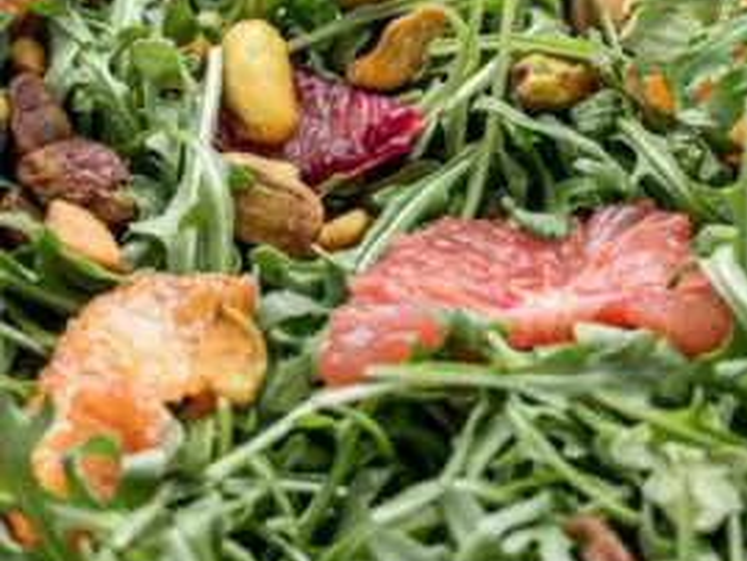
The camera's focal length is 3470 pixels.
the red citrus segment near (529, 287) distance from lens:
46cm
